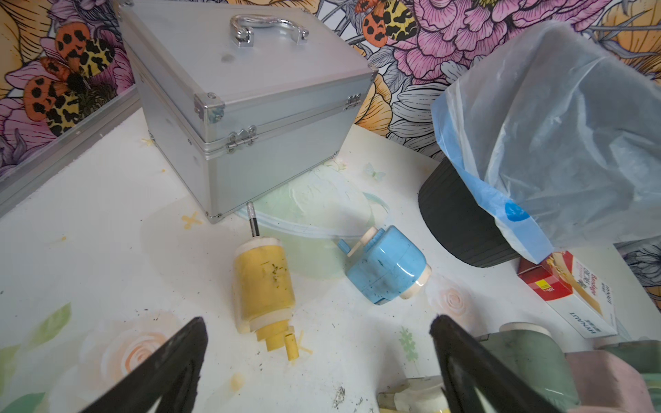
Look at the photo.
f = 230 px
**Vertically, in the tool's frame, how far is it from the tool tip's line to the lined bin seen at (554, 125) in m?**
0.045m up

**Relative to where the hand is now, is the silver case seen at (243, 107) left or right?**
Left

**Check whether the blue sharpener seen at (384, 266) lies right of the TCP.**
Yes

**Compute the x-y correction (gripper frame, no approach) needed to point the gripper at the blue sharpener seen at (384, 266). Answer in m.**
0.068m right, 0.089m down

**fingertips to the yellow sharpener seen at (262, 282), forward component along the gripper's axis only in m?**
0.078m

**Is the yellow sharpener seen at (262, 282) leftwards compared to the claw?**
Yes

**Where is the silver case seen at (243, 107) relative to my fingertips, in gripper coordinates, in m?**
0.067m left, 0.065m up, 0.145m forward

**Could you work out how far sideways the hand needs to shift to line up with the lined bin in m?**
0.234m right

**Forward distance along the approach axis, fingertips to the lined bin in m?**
0.178m

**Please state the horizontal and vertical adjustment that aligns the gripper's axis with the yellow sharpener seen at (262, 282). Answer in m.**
0.049m left, 0.053m down

